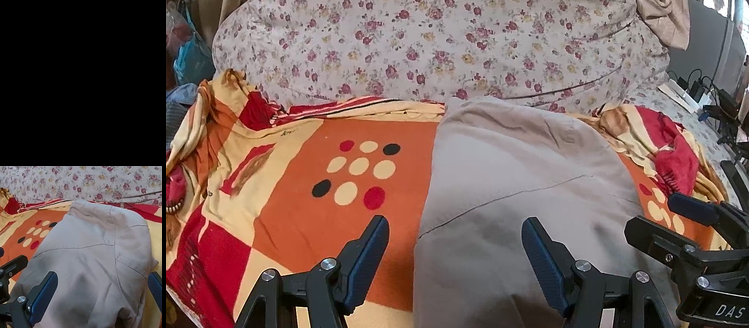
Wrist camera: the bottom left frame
the depth at point [28, 260] in mm? Roughly is fine. Leave out the unit. Answer: 296
How much more depth does the garment at [96, 238] have than point [116, 293] in mm? Roughly is fine. Leave out the unit. Answer: 81
Work out which of point [55, 279] and point [154, 184] is closer to the camera. Answer: point [55, 279]
How much distance separates the camera from point [35, 296] in mm? Roughly is fine. Leave out the unit. Answer: 80
How far does the camera sit from point [72, 214] in mm? Roughly is fine. Leave out the unit. Answer: 271
